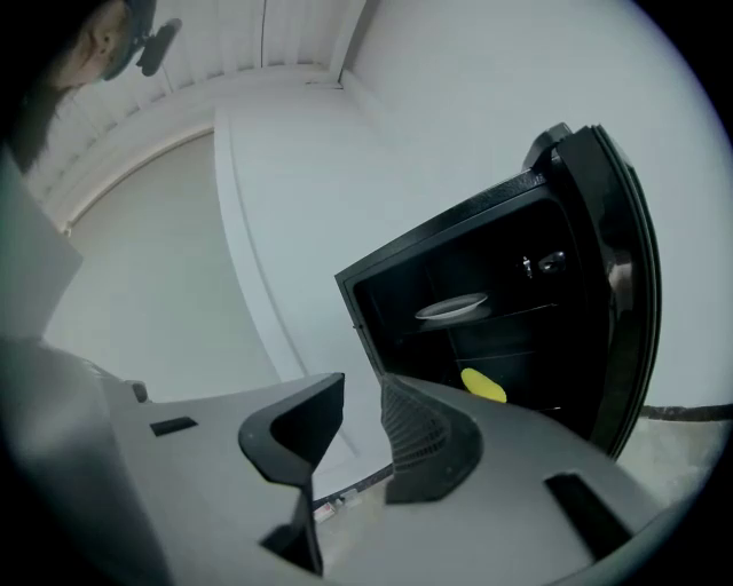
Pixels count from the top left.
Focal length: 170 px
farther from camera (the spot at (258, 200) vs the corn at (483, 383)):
spot at (258, 200)
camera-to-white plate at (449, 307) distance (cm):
37
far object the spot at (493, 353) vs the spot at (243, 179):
spot at (243, 179)
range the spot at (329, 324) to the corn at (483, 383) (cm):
58
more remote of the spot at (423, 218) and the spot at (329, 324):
spot at (423, 218)
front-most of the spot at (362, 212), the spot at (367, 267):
spot at (367, 267)
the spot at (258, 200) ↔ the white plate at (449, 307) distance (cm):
87
